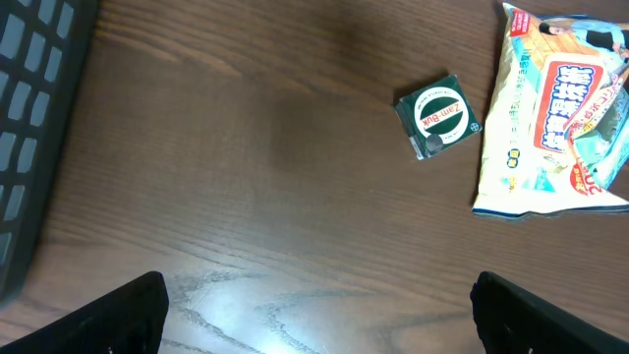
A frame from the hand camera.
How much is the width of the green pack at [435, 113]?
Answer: 0.066 m.
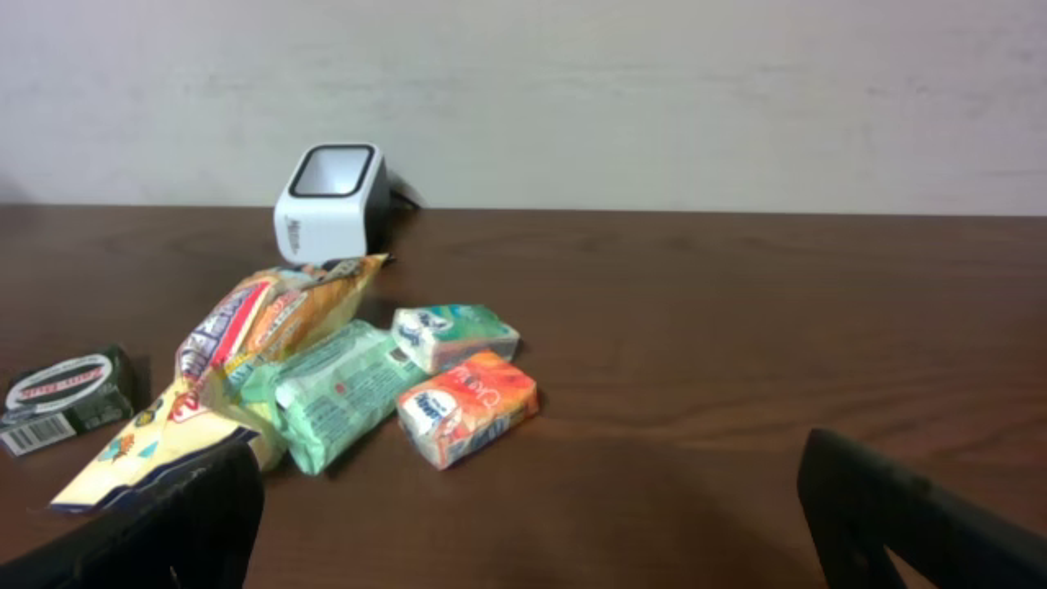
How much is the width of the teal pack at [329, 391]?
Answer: 0.063 m.
